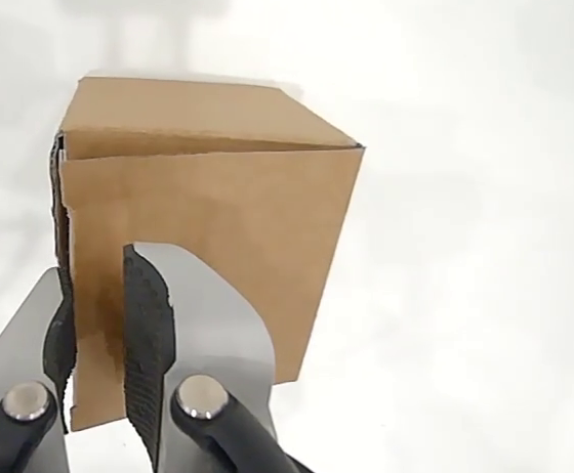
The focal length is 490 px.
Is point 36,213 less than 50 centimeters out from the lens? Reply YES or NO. YES
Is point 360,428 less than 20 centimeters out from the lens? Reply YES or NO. NO
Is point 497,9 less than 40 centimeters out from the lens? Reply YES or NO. YES
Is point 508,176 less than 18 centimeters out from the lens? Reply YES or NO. NO
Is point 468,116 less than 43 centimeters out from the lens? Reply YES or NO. YES
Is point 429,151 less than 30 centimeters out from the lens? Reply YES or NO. YES
